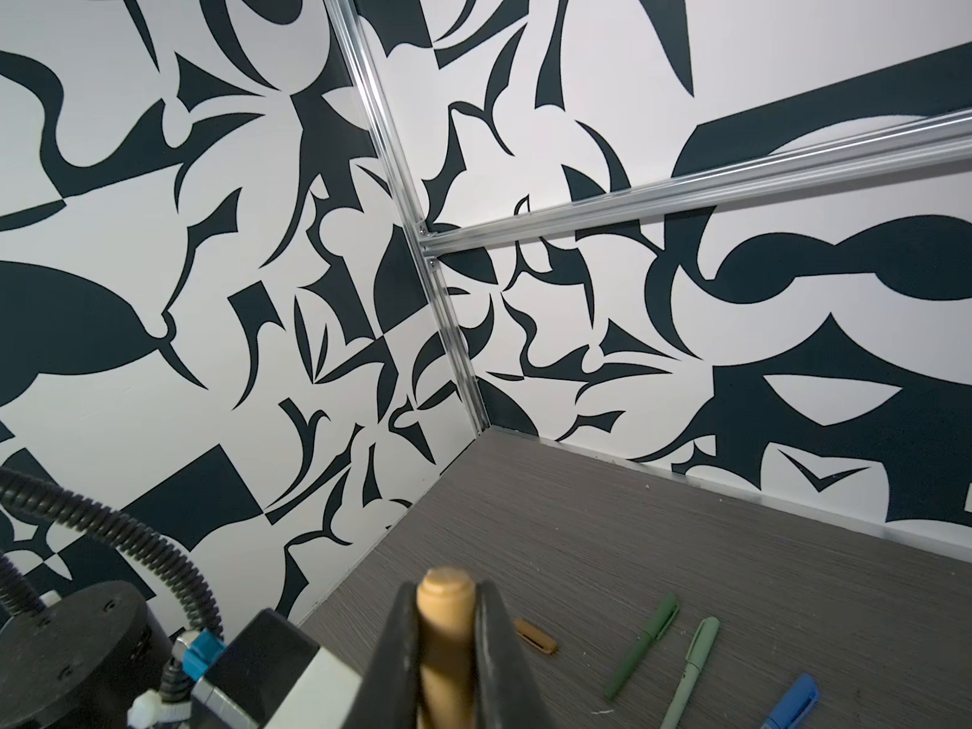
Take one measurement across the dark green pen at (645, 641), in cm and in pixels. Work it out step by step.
Physical size ≈ 13.6 cm
Edge pixels: (606, 700), (676, 598)
Size in the image = sqrt((676 - 606)^2 + (700 - 598)^2) = 124 px
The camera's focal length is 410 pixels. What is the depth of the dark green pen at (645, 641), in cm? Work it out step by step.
Depth = focal length * physical size / size in the image = 410 * 13.6 / 124 = 45.0 cm
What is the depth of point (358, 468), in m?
0.78
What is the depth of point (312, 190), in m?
0.68
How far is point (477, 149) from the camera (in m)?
0.64
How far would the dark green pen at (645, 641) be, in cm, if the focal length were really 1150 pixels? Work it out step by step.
Depth = focal length * physical size / size in the image = 1150 * 13.6 / 124 = 126.1 cm
